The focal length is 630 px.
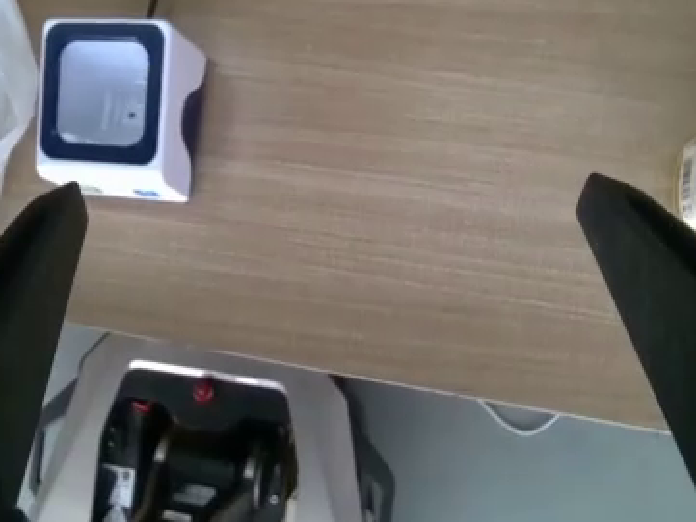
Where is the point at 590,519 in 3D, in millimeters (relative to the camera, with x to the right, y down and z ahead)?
(387, 414, 1076)

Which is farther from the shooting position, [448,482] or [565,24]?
[448,482]

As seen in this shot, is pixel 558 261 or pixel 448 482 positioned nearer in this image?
pixel 558 261

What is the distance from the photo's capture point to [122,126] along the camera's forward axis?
1.266 ft

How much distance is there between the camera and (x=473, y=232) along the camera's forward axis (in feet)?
1.34

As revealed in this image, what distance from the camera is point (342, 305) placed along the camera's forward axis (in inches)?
16.33

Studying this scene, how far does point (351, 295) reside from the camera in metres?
0.41

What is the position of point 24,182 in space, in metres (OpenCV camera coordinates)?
(-0.245, -0.060, 0.451)

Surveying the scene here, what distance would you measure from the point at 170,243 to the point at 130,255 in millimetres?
32

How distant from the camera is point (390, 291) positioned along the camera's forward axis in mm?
412

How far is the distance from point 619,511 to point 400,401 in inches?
14.95

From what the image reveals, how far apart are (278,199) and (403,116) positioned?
0.329ft

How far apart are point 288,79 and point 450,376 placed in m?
0.23

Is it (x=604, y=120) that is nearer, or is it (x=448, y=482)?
(x=604, y=120)

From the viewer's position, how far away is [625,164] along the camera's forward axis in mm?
400

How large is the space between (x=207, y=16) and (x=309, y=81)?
95mm

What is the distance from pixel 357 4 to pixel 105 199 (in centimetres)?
22.7

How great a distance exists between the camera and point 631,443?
42.74 inches

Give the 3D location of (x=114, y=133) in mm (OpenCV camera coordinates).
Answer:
(-149, -82, 387)

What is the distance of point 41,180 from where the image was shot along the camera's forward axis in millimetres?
445

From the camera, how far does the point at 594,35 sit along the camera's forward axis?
0.41 m
